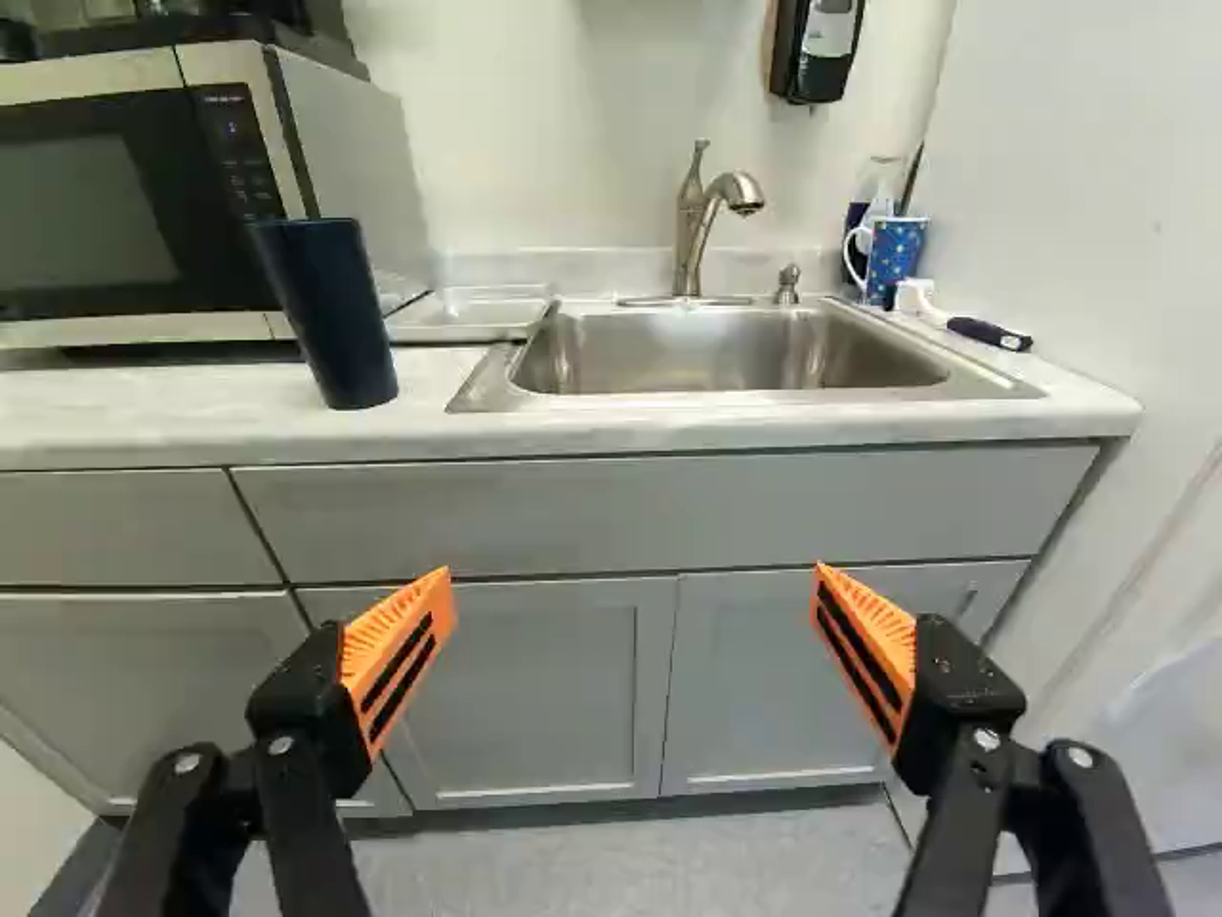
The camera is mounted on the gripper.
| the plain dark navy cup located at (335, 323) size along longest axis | 17 centimeters |
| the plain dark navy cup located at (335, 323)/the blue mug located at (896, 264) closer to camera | the plain dark navy cup |
